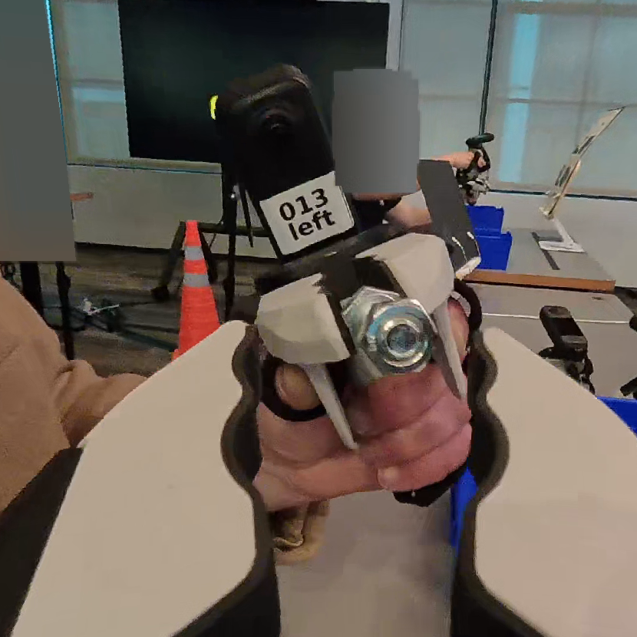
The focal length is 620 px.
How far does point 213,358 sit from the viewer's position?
0.378 feet

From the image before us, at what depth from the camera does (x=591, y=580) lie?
68 mm

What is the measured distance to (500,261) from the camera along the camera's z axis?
6.457ft

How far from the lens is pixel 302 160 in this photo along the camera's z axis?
29.1 centimetres

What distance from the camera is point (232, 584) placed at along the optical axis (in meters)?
0.070

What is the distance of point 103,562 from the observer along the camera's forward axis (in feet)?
0.245

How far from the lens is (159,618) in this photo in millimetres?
67

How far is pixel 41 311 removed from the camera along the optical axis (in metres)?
3.493
